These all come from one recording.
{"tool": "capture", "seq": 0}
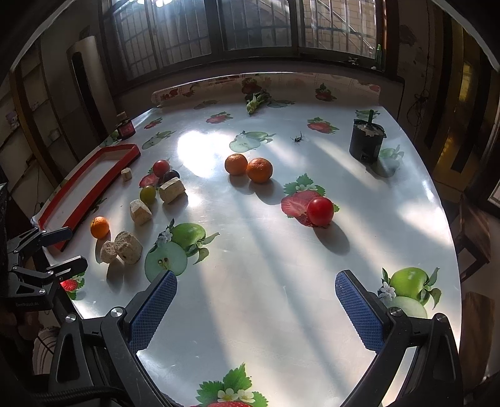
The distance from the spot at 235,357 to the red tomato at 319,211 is 7 in.
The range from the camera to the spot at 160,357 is 5 in.
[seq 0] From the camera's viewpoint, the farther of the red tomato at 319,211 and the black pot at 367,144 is the black pot.
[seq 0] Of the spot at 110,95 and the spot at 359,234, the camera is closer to the spot at 359,234.
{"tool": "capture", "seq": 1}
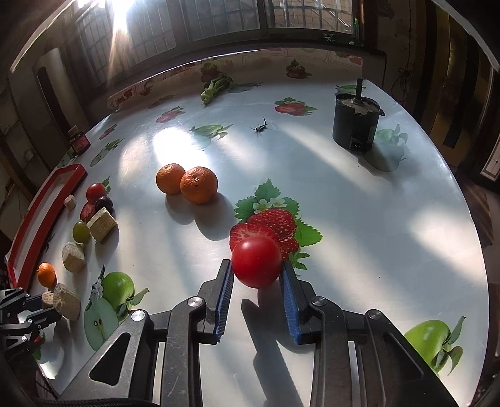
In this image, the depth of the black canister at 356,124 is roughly 7 in.
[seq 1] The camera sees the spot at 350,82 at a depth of 15 in.
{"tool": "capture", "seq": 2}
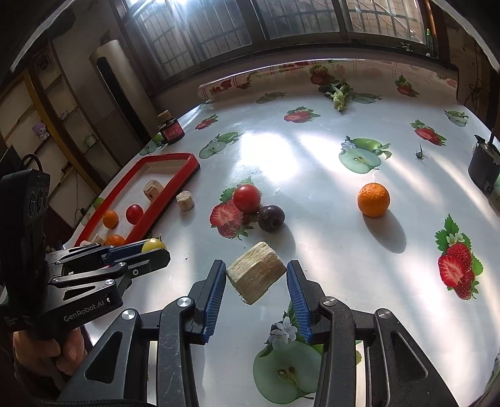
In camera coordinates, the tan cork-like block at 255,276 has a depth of 5 in.
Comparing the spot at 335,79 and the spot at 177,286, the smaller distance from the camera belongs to the spot at 177,286.
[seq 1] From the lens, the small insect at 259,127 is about 10 in away.
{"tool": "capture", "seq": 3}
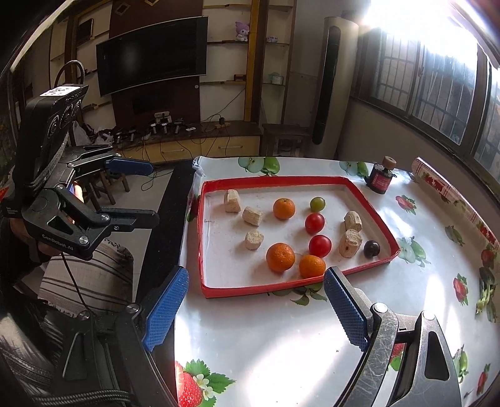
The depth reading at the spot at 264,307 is 8 in.
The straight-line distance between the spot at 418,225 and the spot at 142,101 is 94 in.
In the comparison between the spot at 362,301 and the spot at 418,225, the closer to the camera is the spot at 362,301.
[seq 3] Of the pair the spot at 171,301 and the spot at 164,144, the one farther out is the spot at 164,144.
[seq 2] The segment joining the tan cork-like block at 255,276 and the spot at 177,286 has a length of 5 in.
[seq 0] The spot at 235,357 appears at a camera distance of 5 in.
